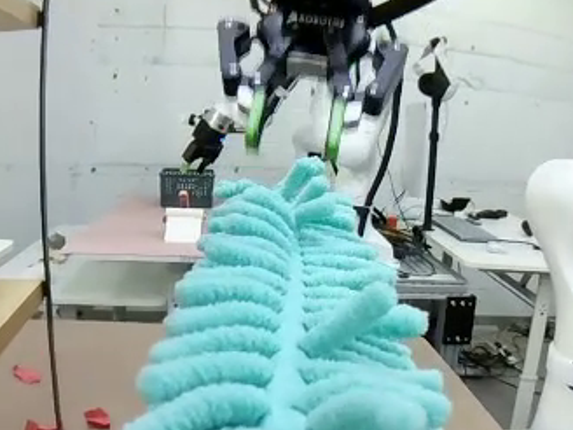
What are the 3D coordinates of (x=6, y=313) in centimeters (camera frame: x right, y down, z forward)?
(-15.8, 5.3, 33.0)

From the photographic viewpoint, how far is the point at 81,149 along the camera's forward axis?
3.110m

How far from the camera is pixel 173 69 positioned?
312.9 centimetres

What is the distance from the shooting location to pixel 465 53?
3294 millimetres

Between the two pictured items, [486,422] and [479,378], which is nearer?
[486,422]

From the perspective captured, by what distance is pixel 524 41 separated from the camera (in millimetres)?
3340

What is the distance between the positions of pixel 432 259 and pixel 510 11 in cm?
202.7

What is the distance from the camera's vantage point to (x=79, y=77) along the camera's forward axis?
305.7 cm

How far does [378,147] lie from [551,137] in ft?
7.176

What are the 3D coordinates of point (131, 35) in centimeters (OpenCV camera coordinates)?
(-76.3, -92.4, 306.9)

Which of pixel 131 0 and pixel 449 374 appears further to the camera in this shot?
pixel 131 0

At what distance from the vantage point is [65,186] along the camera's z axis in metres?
3.121

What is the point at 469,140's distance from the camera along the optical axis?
11.085 ft

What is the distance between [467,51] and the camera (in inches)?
129.70

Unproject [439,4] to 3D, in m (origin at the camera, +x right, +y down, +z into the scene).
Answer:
(0.826, -1.145, 3.234)

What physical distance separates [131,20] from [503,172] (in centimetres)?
215.2

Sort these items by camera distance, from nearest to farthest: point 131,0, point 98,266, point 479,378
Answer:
point 98,266 → point 479,378 → point 131,0

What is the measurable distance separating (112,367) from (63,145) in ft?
8.760

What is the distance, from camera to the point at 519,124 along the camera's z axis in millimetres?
3410

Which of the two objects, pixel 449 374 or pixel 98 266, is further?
pixel 98 266

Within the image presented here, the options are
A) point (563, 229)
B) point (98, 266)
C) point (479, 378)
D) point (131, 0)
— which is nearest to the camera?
point (563, 229)

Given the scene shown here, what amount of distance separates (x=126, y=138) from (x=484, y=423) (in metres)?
2.815

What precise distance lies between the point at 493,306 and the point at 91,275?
2.460 m
